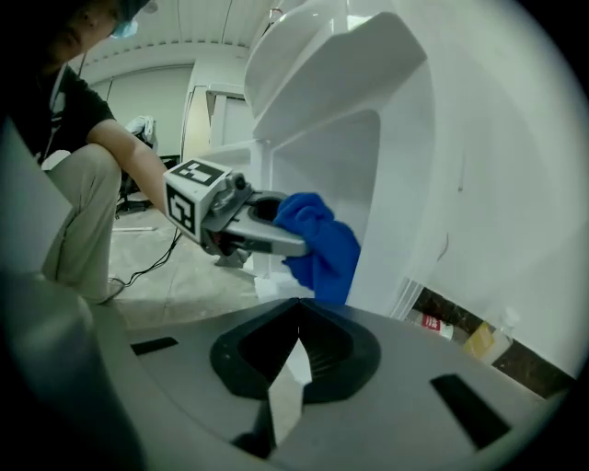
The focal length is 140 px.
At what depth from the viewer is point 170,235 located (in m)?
0.686

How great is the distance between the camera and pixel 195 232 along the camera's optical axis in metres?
0.139

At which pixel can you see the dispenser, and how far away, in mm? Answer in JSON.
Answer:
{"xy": [386, 137], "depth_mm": 73}

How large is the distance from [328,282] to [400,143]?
0.137 m

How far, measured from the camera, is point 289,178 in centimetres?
28.6

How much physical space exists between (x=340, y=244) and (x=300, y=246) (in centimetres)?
4.0

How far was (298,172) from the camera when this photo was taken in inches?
11.38

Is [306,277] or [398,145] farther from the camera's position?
[306,277]

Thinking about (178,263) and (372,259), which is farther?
(178,263)

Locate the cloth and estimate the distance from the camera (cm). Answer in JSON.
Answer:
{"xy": [321, 243], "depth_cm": 13.5}

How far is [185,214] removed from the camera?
129 mm

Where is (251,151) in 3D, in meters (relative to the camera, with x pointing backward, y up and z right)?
(-0.266, 0.175, -0.095)

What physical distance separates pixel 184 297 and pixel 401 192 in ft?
1.623

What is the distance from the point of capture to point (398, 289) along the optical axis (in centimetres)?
8.2

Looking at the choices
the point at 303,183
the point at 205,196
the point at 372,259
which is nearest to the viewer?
the point at 372,259

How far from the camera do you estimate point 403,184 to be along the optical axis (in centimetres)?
7.1

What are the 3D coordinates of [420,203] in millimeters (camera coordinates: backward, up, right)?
(-65, 17, 73)

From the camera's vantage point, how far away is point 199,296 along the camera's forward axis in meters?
0.326

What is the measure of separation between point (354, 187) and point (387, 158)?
9.09 inches
